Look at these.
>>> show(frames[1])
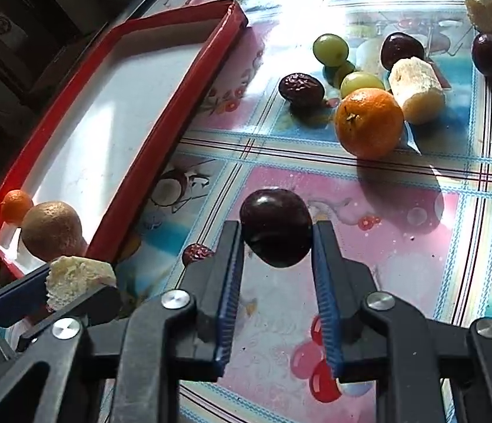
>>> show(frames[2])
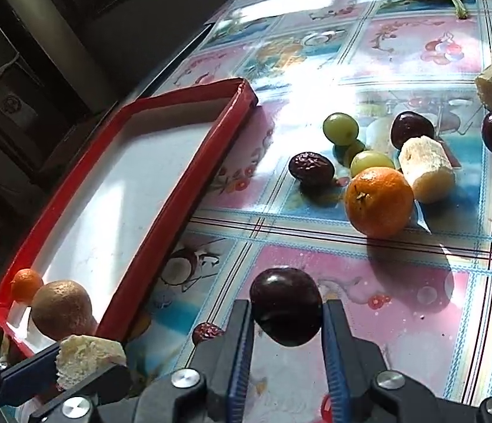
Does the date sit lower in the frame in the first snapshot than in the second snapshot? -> no
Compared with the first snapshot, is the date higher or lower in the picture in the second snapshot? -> lower
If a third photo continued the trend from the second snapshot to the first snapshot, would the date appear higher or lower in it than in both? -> higher
